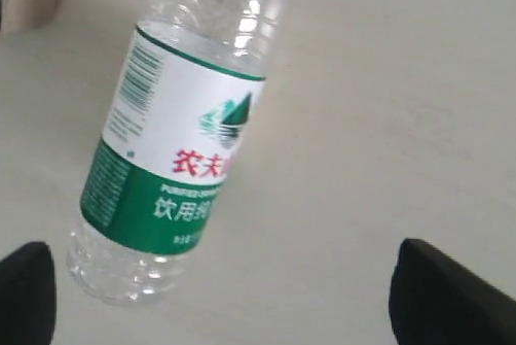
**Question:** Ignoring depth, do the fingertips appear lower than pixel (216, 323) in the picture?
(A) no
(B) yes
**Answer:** A

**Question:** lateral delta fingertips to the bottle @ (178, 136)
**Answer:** Left 1.8cm

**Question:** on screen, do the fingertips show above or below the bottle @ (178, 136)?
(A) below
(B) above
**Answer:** A

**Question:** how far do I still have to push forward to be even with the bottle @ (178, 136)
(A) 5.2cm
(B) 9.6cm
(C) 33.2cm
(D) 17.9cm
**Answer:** B

